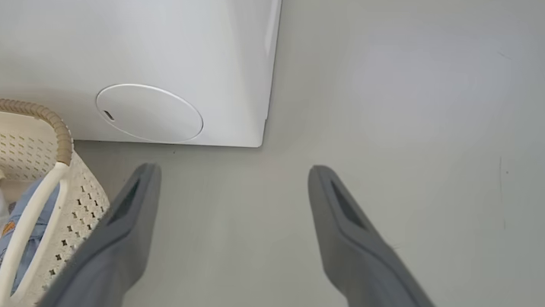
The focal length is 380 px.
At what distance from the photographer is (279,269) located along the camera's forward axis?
1.175 ft

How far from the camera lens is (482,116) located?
420 mm

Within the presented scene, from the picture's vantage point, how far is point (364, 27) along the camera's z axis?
0.495 metres

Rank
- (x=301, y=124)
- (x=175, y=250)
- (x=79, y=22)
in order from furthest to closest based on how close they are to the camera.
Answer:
1. (x=301, y=124)
2. (x=175, y=250)
3. (x=79, y=22)

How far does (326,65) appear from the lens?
1.540ft

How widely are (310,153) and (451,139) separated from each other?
142 mm

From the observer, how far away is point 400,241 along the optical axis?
1.196 feet

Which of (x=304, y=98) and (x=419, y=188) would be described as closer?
(x=419, y=188)

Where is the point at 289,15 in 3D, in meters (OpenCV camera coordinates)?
(0.024, -0.191, 0.513)

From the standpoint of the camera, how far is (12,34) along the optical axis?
260 mm

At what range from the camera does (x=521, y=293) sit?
1.112 feet

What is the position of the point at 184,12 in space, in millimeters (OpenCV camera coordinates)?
(-56, -91, 230)

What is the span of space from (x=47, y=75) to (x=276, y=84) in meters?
0.255

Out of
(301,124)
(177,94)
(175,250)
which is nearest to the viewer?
(177,94)

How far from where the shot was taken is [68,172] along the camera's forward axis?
0.906 feet

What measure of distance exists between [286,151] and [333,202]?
32.4cm

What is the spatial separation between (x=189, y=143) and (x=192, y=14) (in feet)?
0.611

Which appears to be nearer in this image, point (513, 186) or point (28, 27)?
point (28, 27)

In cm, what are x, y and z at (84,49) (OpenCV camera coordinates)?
(-14.7, -8.0, 27.1)

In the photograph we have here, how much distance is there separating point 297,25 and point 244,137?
0.699 feet

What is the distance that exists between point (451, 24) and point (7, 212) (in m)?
0.557

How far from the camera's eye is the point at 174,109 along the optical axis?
0.337m

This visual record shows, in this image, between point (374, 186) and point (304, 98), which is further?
point (304, 98)
